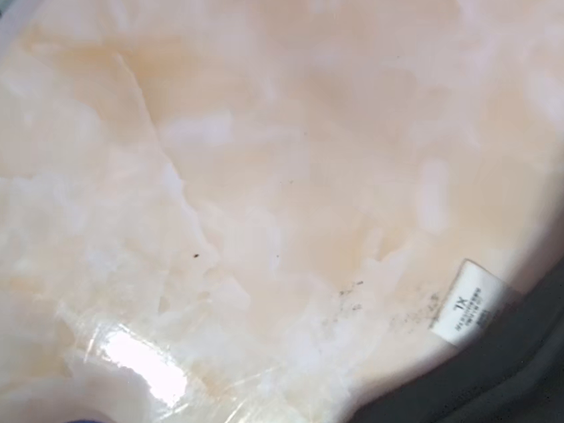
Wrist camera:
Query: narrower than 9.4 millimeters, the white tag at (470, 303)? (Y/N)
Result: N.
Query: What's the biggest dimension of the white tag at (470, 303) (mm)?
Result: 31
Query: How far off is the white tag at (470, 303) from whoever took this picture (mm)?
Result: 178
